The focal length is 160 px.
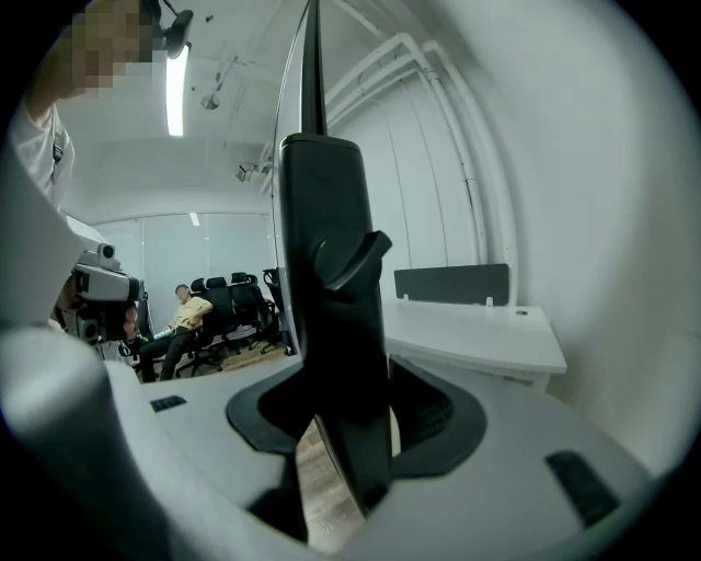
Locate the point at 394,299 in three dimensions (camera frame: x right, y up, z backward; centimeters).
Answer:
(35.9, -20.1, -134.6)

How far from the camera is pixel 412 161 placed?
107.6cm

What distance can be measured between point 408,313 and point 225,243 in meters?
3.161

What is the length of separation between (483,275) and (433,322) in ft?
1.413

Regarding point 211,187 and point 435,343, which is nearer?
point 435,343

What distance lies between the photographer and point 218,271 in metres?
2.456

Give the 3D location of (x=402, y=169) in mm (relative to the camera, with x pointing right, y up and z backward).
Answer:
(402, 844, -1152)

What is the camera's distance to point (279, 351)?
2021 millimetres

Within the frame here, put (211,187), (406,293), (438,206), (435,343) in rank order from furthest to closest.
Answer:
(211,187)
(406,293)
(438,206)
(435,343)

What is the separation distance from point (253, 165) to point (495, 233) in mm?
3622

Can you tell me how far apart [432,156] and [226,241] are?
10.685ft

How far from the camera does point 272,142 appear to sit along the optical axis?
6.744 feet

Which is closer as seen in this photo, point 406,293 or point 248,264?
point 406,293

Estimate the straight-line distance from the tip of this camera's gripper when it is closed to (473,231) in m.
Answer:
1.064

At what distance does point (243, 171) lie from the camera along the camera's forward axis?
2401 mm

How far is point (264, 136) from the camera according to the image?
2145 millimetres

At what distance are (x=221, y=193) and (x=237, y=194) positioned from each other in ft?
0.965

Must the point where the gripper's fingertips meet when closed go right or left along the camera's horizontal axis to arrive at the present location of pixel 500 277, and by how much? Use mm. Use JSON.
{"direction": "right", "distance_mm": 830}

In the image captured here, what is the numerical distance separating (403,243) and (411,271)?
23.3 centimetres

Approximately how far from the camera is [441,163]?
0.915 metres

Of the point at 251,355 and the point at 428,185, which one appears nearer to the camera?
the point at 428,185

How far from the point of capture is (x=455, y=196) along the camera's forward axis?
0.905 m

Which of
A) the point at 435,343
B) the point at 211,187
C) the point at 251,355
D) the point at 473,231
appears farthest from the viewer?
the point at 211,187

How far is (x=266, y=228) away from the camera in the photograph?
299.9 centimetres

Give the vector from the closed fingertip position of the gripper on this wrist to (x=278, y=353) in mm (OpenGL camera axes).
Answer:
(-958, -975, -1859)

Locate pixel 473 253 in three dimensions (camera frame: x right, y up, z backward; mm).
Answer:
(714, 129, -838)

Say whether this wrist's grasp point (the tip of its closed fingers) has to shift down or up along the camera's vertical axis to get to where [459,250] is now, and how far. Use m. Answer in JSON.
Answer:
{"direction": "up", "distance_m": 0.215}
